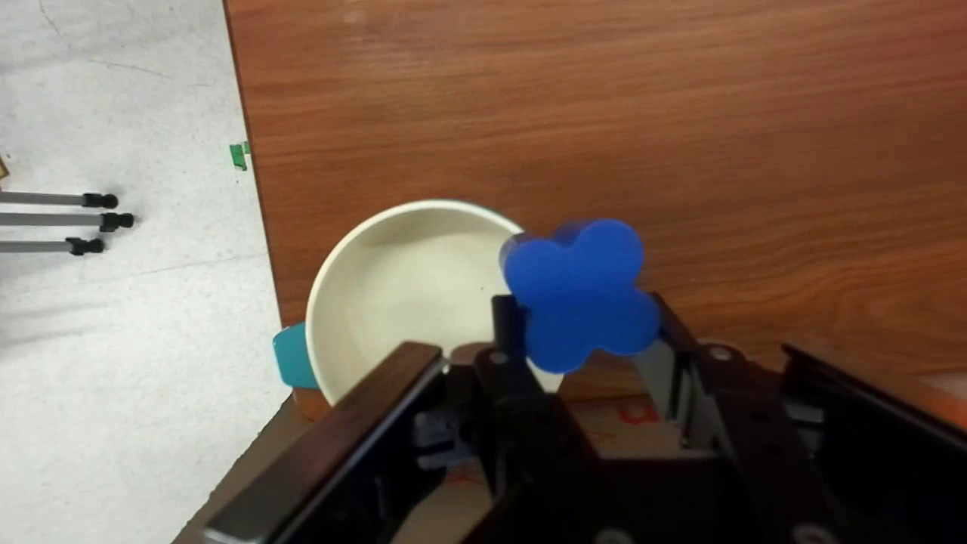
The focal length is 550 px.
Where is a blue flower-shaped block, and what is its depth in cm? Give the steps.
Location: (572, 270)
Edges: (526, 308), (636, 277)
Size in pixels = sqrt((636 - 526)^2 + (308 - 277)^2) = 114 px
True size: about 3.3 cm
Distance from the camera = focal length * true size / size in pixels = 550 * 3.3 / 114 = 15.9 cm
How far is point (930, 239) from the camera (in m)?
0.315
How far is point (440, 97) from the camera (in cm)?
30.3
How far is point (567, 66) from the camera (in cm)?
29.8
